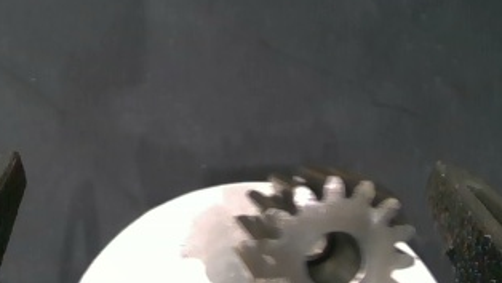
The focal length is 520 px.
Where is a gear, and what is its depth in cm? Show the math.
Position in the image: (322, 256)
Opposite edges: (240, 258), (413, 258)
Size in the image = 413 − 240 = 173 px
Real size ≈ 4.6 cm
Distance from the camera = focal length × real size / size in the image = 520 × 4.6 / 173 = 13.8 cm
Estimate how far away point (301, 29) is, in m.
0.184
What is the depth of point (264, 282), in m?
0.137
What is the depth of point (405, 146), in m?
0.181
